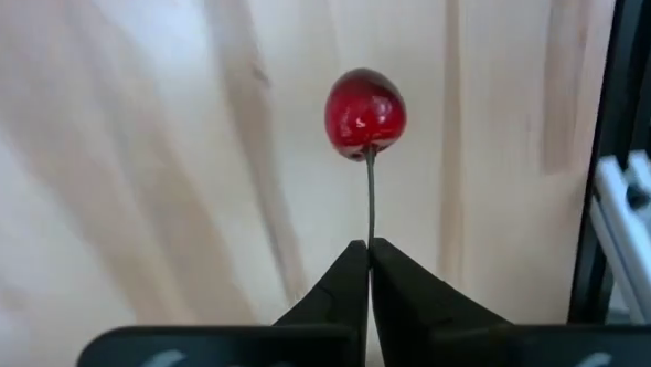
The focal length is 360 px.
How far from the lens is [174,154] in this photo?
5.36 inches

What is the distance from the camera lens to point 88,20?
0.12 meters

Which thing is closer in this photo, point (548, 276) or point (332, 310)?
point (332, 310)

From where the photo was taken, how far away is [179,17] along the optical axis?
4.60 inches

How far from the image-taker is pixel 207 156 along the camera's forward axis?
0.14 meters

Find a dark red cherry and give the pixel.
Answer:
(364, 112)

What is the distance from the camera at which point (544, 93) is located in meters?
0.13

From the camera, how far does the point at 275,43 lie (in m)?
0.12

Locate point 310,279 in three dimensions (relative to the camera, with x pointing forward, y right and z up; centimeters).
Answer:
(16.6, -0.7, -4.5)

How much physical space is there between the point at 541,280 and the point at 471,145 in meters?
0.09

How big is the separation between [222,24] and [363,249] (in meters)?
0.09

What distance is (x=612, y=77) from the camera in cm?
12.9

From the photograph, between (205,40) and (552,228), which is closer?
(205,40)

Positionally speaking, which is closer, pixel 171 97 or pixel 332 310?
pixel 332 310

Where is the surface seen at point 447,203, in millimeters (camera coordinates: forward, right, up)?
(151, 52, -9)

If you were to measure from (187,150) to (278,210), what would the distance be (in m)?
0.04

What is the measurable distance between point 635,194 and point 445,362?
13.8 centimetres

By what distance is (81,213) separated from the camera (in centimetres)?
14.5
